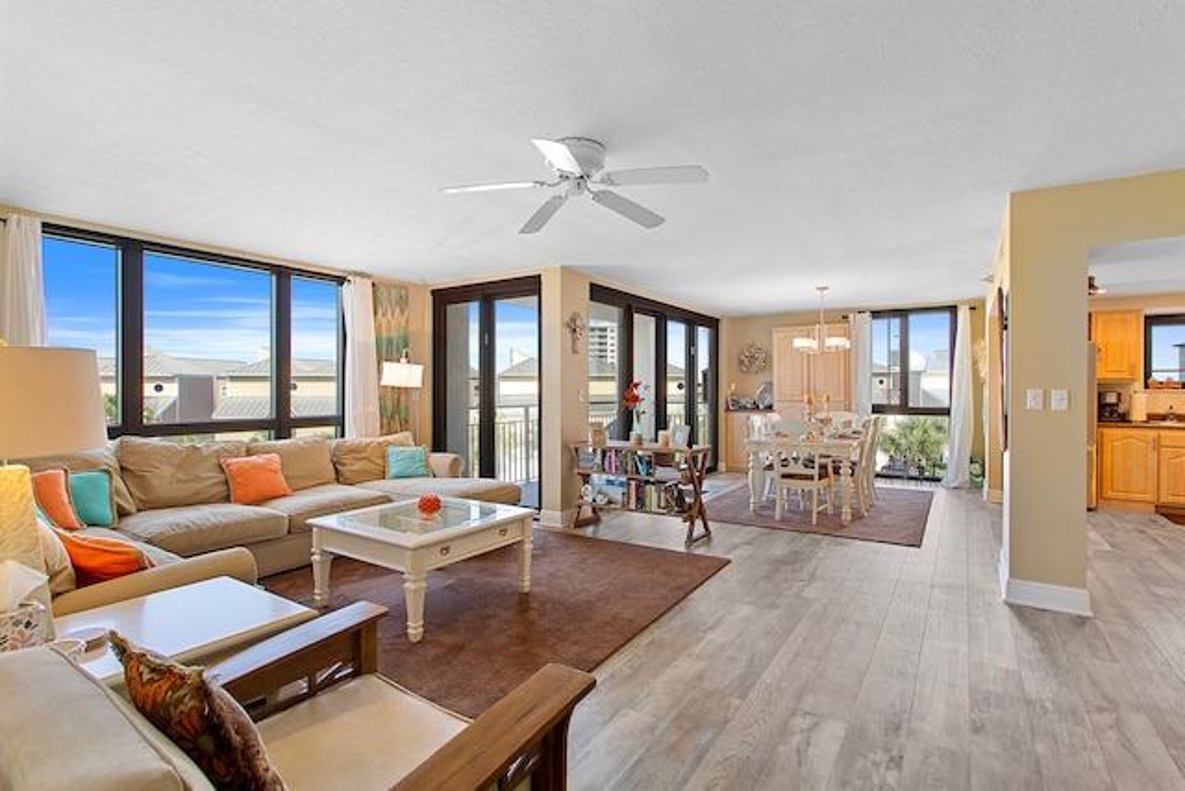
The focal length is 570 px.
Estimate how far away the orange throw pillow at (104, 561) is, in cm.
213.5
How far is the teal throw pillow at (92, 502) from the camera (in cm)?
327.5
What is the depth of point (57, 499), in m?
3.002
